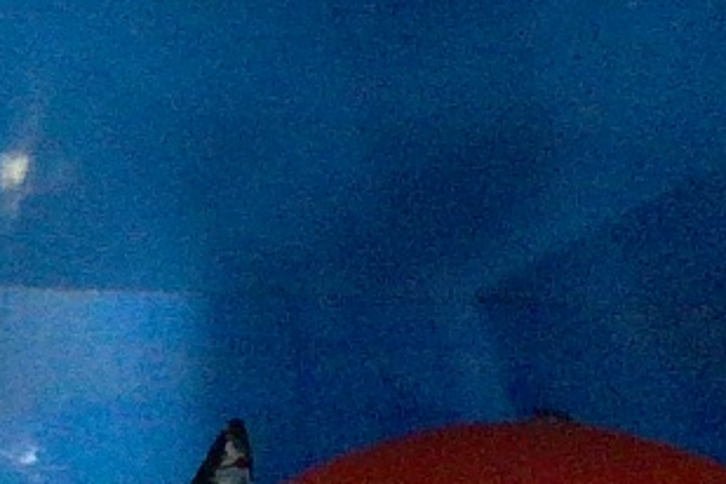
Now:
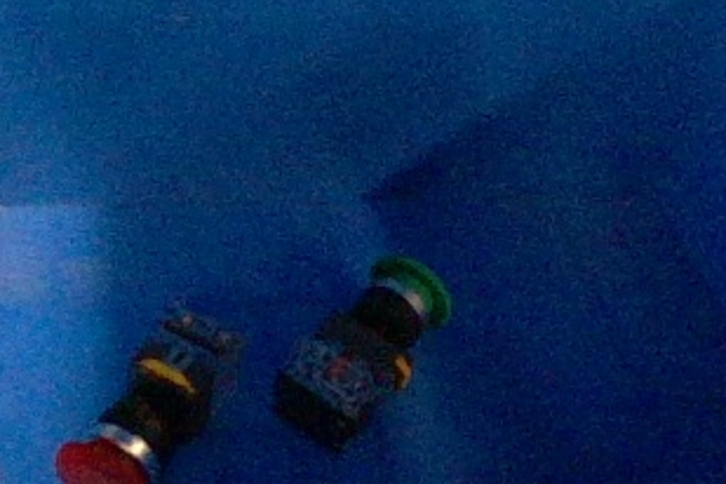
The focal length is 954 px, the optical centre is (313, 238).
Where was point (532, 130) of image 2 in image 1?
[657, 237]
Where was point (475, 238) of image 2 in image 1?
[588, 347]
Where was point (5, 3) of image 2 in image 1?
[122, 95]
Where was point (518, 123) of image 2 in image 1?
[642, 230]
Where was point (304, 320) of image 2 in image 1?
[408, 434]
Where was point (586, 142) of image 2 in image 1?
[712, 250]
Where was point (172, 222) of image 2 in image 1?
[272, 315]
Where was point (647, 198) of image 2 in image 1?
out of view
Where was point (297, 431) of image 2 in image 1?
out of view
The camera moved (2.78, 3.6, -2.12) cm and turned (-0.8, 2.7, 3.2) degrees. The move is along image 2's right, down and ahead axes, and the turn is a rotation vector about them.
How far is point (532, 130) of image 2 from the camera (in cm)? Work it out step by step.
In image 1: (657, 237)
Lens distortion: small
With the camera's turn undone = (657, 237) rotated by (0.8, -2.7, -3.2) degrees = (606, 206)
Disparity in y = 206 − 130 = 76 px
Pixels from centre = 206 − 238 = -32 px
Depth = (focal length × move down − pixels from centre × move ahead) / disparity = (954 × 3.6 − (-32) × (-2.12)) / 76 = (3434.4 − 67.84) / 76 = 3366.56 / 76 = 44.3 cm
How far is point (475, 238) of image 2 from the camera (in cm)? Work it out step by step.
In image 1: (588, 347)
Lens distortion: small
With the camera's turn undone = (588, 347) rotated by (0.8, -2.7, -3.2) degrees = (545, 318)
Disparity in y = 318 − 238 = 80 px
Pixels from centre = 318 − 238 = 80 px
Depth = (focal length × move down − pixels from centre × move ahead) / disparity = (954 × 3.6 − 80 × (-2.12)) / 80 = (3434.4 − (-169.6)) / 80 = 3604 / 80 = 45.0 cm
